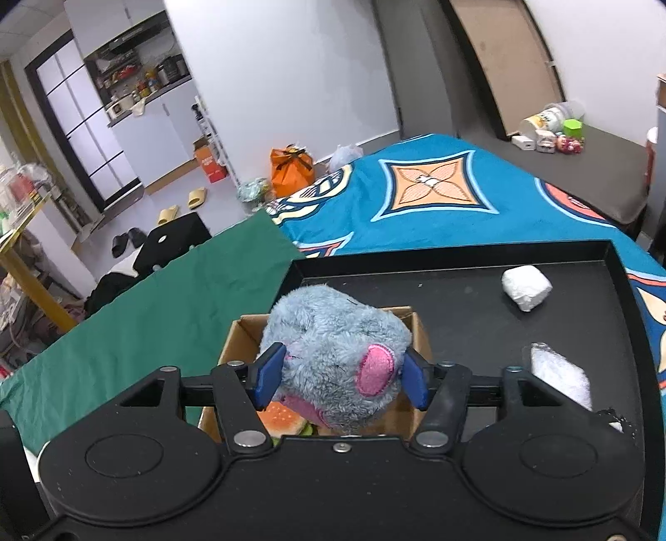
(1) Are the camera and the point at (301, 311) separated by more than 30 cm?
Solution: No.
(2) Is distance camera to the point at (252, 189) smaller than 80 cm?
Solution: No.
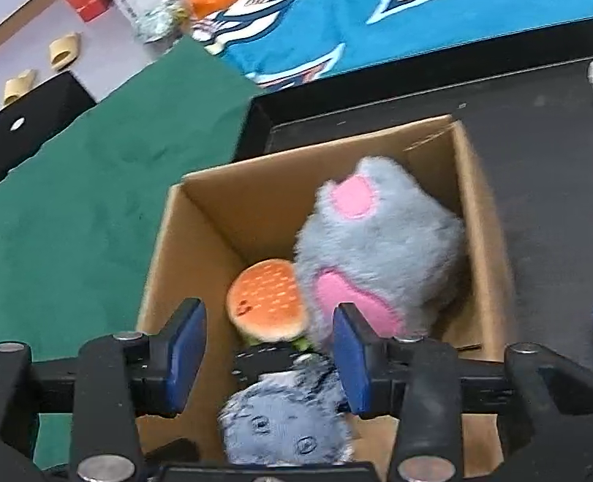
(3) Are the camera and the point at (22, 66) separated by more than 90 cm?
Solution: Yes.
(4) Is distance camera to the point at (45, 447) smaller than 20 cm?
Solution: No.
